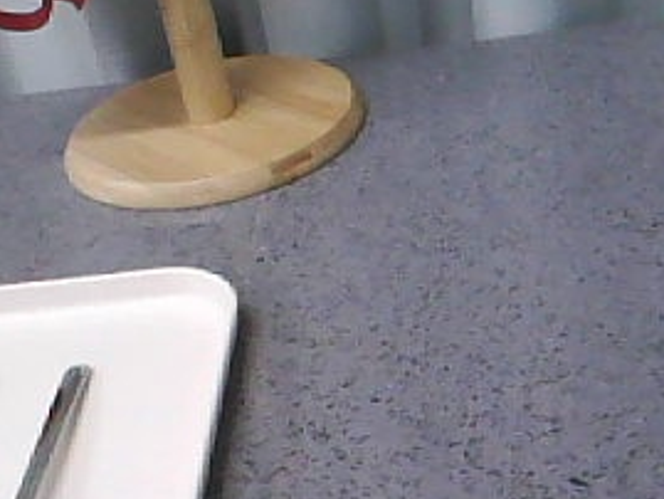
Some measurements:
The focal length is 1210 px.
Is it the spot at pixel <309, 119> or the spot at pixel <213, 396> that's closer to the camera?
The spot at pixel <213, 396>
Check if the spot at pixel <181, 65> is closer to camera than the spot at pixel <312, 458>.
No
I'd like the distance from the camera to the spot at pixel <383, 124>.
0.593 meters
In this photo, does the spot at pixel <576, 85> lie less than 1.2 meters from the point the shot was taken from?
Yes
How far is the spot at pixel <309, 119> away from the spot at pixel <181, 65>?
0.067 meters
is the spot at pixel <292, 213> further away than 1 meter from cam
No
